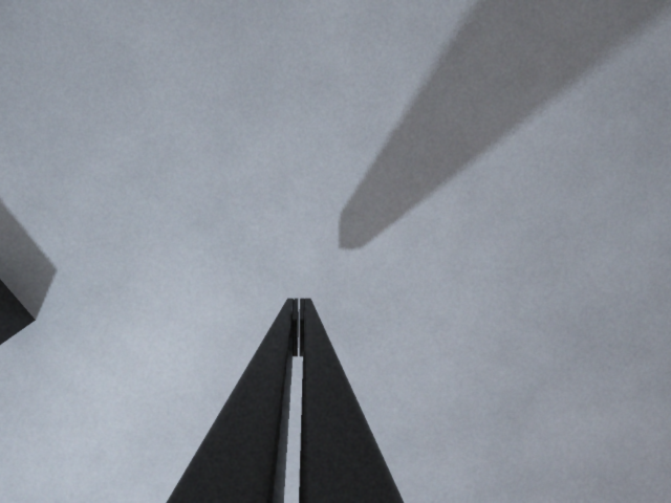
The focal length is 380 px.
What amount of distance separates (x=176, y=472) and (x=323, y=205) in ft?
0.561

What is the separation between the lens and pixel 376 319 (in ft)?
0.624

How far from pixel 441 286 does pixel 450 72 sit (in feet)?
0.305

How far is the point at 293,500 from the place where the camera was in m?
0.221

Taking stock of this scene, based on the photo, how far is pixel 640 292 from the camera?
0.645 ft

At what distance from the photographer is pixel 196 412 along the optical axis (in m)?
0.199

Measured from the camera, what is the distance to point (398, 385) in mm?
202

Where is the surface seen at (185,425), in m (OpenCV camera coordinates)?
(-0.081, 0.094, 0.201)

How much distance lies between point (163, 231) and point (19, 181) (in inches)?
2.53

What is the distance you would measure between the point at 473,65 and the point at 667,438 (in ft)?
0.740

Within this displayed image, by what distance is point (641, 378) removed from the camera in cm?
21.2

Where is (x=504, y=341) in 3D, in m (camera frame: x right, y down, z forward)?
(0.083, 0.045, 0.199)

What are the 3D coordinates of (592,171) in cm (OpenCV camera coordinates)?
(11.0, -3.5, 17.7)

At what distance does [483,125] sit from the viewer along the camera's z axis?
0.167 metres

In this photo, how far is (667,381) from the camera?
214mm

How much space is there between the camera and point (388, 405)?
206 millimetres

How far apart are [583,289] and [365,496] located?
0.176 metres
